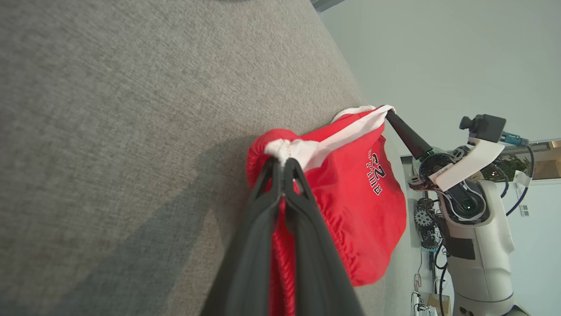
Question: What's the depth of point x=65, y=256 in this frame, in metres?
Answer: around 0.070 metres

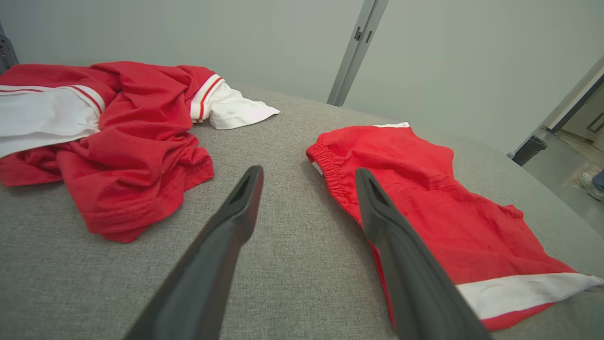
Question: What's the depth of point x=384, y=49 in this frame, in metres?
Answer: around 0.721 metres

